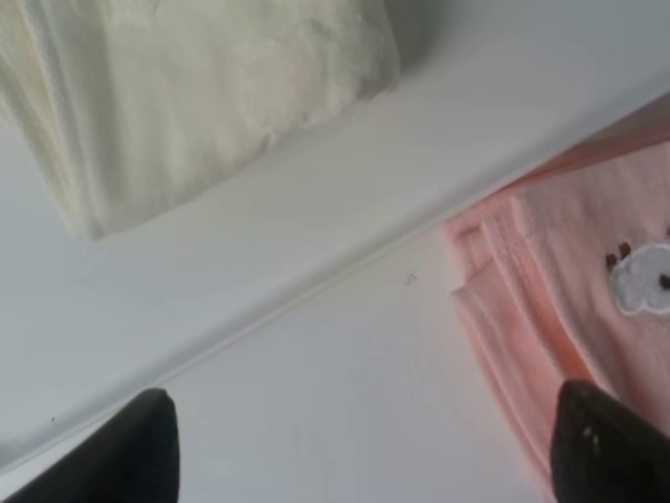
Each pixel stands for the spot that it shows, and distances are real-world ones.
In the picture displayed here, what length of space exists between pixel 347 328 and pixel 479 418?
6.5cm

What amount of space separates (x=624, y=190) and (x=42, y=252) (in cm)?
22.9

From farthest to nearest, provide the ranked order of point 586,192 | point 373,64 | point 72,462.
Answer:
point 586,192 > point 373,64 > point 72,462

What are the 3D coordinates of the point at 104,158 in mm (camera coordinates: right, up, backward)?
(-55, 22, -154)

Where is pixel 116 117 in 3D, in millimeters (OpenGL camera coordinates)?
(-53, 32, -157)

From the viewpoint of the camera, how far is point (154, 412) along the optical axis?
10.0 cm

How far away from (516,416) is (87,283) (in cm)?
18.2

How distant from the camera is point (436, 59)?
241 mm

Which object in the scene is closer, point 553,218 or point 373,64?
point 373,64

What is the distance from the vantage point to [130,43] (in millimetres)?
157

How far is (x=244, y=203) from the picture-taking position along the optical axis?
253mm

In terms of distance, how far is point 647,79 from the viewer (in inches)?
9.41

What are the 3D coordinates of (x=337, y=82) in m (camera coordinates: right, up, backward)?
(0.001, 0.039, -0.150)

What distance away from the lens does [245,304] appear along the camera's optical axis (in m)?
0.259

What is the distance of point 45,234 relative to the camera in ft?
0.850

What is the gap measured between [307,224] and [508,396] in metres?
0.106

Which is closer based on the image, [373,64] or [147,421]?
[147,421]

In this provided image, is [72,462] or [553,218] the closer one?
[72,462]

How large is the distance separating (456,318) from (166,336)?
118 millimetres

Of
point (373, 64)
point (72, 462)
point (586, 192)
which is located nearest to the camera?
point (72, 462)

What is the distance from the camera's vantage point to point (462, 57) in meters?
0.240

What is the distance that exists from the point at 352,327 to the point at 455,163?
3.01 inches

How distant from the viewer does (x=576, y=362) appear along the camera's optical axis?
0.249 meters
